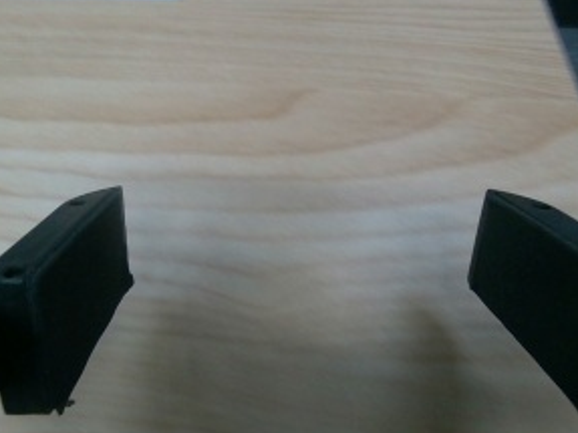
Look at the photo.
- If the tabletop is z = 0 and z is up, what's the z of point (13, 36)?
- 0.000 m
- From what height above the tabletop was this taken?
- 0.115 m
